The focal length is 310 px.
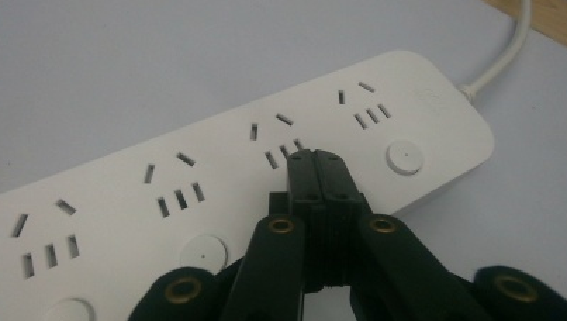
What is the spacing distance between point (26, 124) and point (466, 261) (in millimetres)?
222

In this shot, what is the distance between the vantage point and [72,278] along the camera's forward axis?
0.09 metres

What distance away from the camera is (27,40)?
6.84 inches

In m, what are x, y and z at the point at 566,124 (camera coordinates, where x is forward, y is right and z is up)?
(0.183, 0.167, 0.021)

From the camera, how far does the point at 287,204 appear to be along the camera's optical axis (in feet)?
0.28

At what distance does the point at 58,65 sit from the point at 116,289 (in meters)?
0.14

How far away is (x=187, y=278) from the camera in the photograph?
0.194 feet

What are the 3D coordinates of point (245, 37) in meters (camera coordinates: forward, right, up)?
(0.191, -0.024, 0.077)

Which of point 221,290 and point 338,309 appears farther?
point 338,309

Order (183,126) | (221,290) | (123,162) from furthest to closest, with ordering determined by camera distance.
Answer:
(183,126)
(123,162)
(221,290)

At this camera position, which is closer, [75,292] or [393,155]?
[75,292]

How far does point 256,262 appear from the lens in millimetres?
61

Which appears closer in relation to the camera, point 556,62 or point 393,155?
point 393,155

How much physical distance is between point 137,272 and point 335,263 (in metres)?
0.06

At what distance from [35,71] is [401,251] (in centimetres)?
20.2

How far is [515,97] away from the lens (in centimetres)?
18.9

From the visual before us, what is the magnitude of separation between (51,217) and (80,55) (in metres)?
0.11

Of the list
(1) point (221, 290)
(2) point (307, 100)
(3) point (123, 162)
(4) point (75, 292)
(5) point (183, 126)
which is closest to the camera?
(1) point (221, 290)

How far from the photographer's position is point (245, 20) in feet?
0.65

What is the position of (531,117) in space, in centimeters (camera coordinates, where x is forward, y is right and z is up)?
(18.3, 14.7, 2.6)

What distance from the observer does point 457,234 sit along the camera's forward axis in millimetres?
146

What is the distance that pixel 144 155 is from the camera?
113 millimetres

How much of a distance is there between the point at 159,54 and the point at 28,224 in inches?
4.58
